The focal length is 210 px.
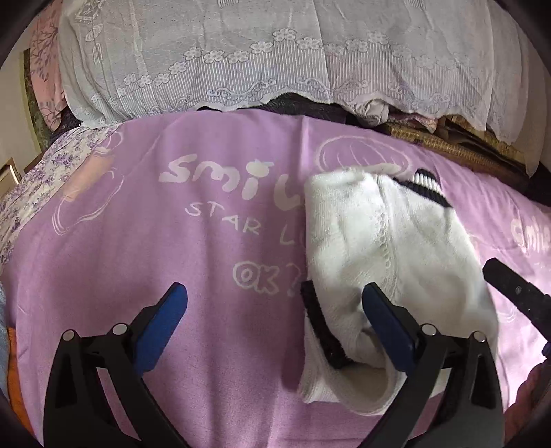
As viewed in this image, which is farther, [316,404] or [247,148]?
[247,148]

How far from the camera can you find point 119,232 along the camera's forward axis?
18.5 cm

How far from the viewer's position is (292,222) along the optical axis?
0.21 meters

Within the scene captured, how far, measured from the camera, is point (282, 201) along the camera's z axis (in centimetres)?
23.8

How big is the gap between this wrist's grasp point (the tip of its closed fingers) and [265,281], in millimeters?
40

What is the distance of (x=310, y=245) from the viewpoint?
0.15 m

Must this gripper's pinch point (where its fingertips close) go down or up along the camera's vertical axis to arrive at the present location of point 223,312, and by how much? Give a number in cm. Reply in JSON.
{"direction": "down", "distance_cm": 3.0}

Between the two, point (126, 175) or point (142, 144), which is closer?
point (126, 175)

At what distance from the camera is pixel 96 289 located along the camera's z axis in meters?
0.13

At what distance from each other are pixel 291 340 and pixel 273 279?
0.174 ft

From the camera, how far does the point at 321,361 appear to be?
0.362ft

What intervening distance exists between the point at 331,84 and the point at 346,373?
540 mm

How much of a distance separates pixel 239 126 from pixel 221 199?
0.19 m

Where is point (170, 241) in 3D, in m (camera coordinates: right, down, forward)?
(-0.095, 0.014, 0.180)

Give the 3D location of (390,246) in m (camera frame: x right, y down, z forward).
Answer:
(0.093, 0.017, 0.151)

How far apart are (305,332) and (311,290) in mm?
31

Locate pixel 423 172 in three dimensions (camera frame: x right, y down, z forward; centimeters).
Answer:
(20.1, -7.1, 22.5)

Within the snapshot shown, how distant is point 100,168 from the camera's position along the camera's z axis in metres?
0.29

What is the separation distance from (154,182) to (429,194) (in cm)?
34.4

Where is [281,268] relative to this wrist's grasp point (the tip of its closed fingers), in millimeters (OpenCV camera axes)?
(7, 1, 46)

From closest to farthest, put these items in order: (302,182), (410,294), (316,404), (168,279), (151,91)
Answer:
(316,404), (410,294), (168,279), (302,182), (151,91)

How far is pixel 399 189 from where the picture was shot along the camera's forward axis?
202mm

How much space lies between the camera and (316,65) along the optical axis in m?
0.39

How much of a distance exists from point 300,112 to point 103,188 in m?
0.48

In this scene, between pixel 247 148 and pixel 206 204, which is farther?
pixel 247 148

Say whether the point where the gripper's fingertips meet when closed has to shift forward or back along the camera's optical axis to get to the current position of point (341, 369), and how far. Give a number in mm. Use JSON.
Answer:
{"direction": "back", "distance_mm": 27}

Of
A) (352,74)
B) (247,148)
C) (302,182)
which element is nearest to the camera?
(302,182)
